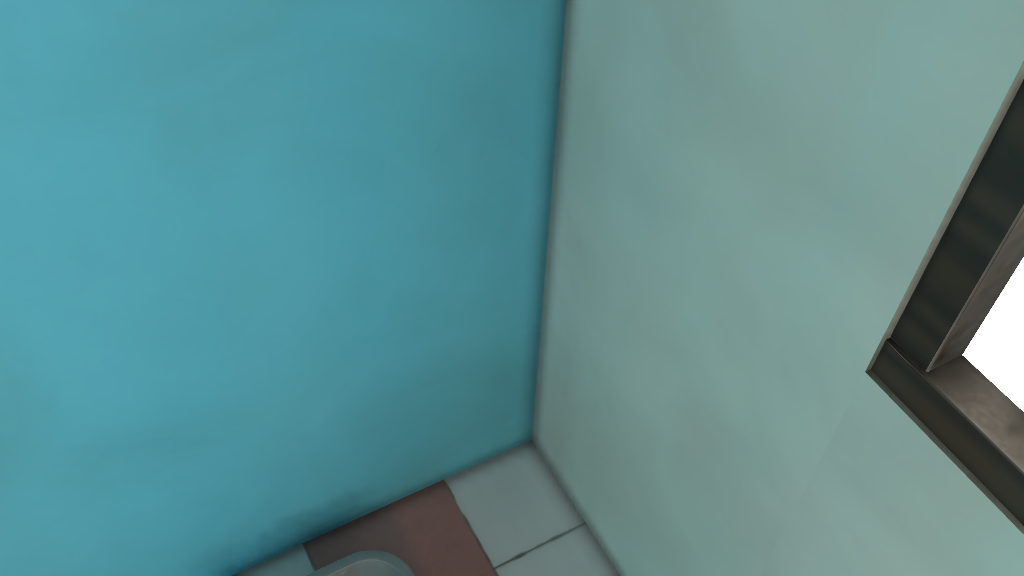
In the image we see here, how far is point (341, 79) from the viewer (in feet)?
3.73

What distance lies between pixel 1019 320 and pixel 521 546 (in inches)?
46.82

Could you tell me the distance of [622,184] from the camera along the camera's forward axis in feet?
4.14

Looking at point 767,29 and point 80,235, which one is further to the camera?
point 80,235

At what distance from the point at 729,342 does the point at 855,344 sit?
0.742ft

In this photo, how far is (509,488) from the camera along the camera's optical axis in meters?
1.92

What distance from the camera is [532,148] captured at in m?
1.39

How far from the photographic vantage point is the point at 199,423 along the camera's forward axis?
4.718 feet

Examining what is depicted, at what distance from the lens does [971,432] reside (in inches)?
33.61

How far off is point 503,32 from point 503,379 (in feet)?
2.50

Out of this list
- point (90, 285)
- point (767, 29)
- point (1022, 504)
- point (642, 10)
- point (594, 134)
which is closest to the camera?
point (1022, 504)

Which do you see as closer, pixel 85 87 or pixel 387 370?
pixel 85 87

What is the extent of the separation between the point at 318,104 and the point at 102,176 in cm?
26.0

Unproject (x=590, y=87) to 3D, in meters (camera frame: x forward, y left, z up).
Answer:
(1.249, -0.104, 0.266)

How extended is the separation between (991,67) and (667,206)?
0.51m

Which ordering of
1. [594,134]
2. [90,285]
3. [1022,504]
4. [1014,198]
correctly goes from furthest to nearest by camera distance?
1. [594,134]
2. [90,285]
3. [1022,504]
4. [1014,198]

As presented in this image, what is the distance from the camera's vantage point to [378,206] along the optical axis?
4.305 ft

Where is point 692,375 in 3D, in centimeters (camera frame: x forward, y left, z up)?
(127.3, -24.4, -11.8)

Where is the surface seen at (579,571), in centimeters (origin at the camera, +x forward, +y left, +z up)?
(180.6, -12.9, -54.4)

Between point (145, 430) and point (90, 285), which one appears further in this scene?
point (145, 430)

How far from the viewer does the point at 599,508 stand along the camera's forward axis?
1.78 metres

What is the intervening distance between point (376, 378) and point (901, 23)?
3.450ft

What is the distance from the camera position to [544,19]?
123.0 centimetres
